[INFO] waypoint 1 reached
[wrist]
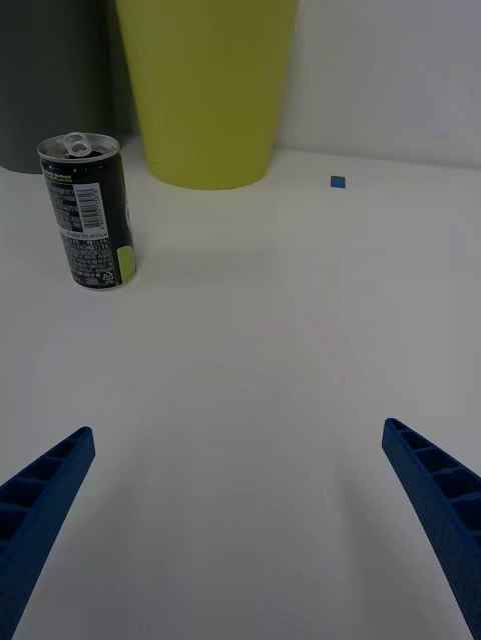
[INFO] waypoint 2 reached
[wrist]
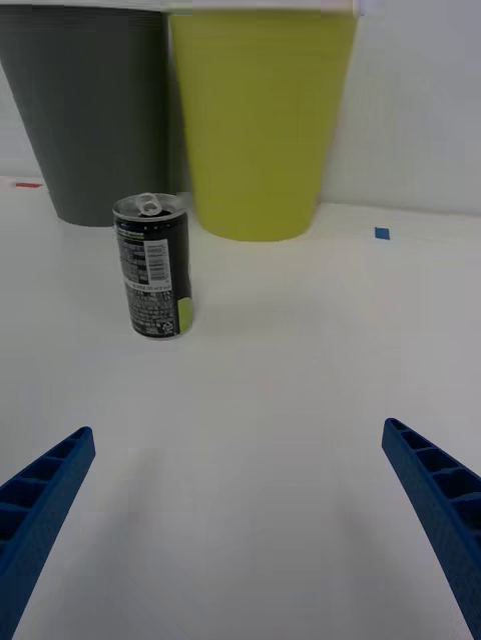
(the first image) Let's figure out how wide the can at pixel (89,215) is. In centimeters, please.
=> roughly 5.0 centimetres
